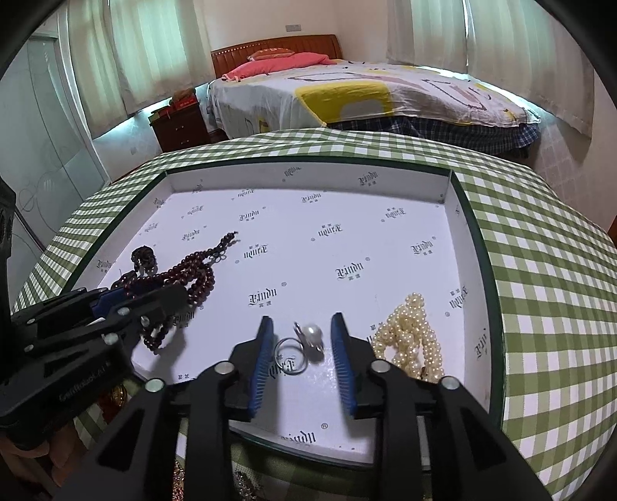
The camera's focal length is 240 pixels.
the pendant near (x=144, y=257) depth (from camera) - 18.0 cm
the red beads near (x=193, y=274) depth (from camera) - 16.3 cm
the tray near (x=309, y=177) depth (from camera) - 21.6 cm
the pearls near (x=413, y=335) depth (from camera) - 10.6 cm
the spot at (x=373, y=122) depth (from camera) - 42.1 cm
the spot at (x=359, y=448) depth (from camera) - 8.5 cm
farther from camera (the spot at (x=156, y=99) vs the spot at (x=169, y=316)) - The spot at (x=156, y=99)
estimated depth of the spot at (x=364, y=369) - 7.8 cm
